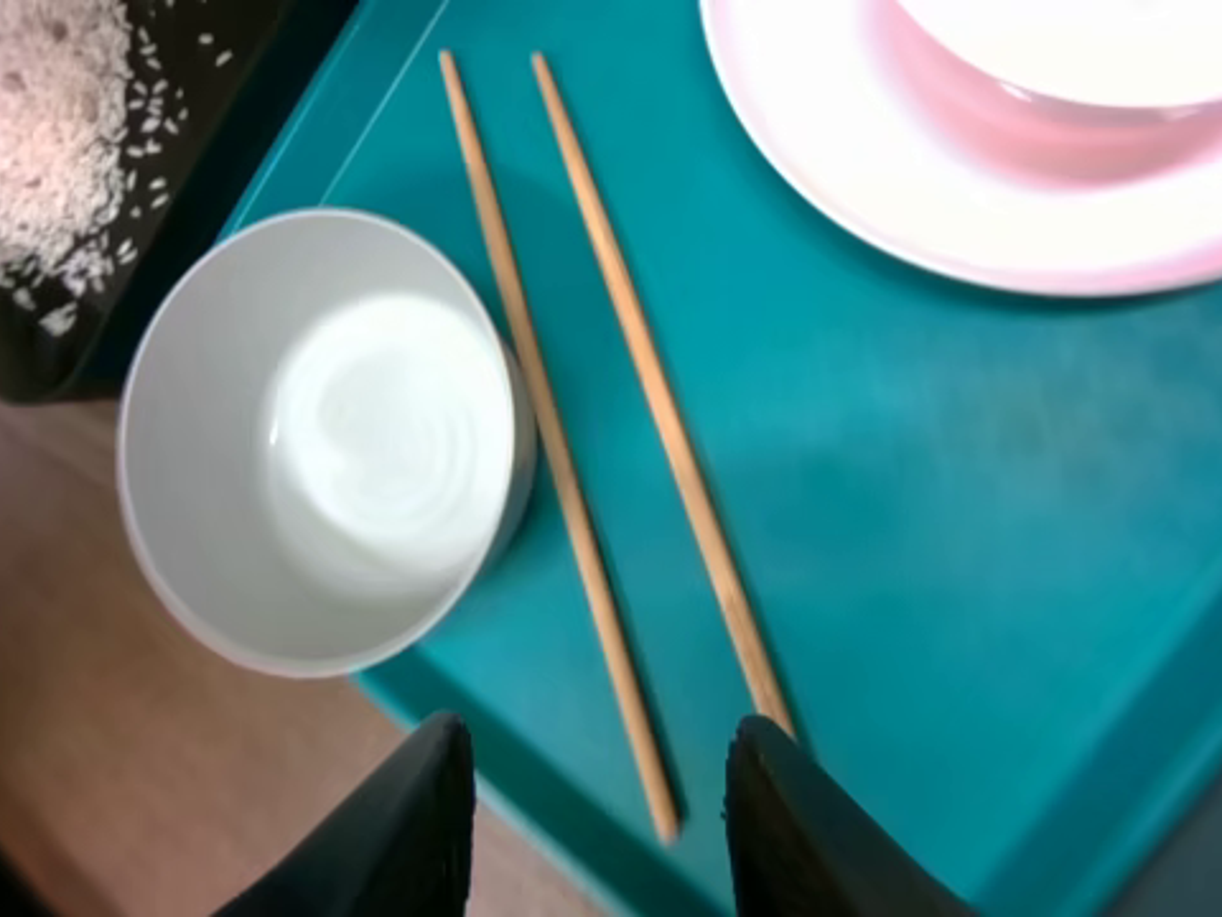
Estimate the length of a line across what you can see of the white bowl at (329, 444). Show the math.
Actual span ≈ 11.3 cm
Opposite edges: (159, 315), (475, 573)
Span in pixels = √((475 − 159)² + (573 − 315)²) = 408 px
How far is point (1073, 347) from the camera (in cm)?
20.5
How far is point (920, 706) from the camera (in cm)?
21.1
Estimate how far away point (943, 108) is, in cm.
20.6
